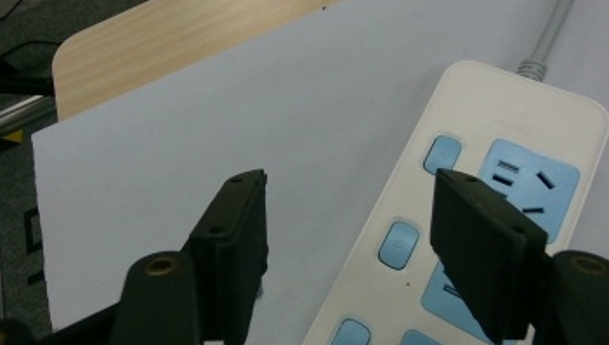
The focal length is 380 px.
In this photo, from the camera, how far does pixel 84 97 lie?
27.4cm

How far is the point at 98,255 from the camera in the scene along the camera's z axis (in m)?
0.203

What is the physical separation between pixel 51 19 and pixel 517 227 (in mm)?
1697

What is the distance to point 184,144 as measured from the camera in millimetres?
217

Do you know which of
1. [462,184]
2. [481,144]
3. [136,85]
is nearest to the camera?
[462,184]

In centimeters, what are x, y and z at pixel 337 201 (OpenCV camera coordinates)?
(1.7, 1.5, 18.8)

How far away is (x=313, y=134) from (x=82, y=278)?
0.143 m

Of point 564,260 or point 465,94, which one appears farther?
point 465,94

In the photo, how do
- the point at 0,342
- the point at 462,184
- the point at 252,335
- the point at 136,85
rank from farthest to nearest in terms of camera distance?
the point at 136,85 > the point at 252,335 > the point at 462,184 > the point at 0,342

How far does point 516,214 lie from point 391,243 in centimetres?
7.4

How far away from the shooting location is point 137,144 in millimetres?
223

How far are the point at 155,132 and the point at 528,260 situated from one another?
20.7 centimetres

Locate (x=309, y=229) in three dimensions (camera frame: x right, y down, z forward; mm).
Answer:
(3, 28, 185)

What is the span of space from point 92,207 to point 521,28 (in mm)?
259

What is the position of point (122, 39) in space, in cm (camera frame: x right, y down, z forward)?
(-13.8, -10.2, 28.9)

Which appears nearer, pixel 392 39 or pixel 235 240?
pixel 235 240

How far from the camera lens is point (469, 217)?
0.271 ft

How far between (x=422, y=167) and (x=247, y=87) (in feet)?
0.384

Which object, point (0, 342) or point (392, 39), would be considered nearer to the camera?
point (0, 342)

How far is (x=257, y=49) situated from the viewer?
0.759 feet

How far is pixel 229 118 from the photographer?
217 mm

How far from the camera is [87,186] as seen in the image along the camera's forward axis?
220 millimetres

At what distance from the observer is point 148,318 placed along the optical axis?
5.7 centimetres
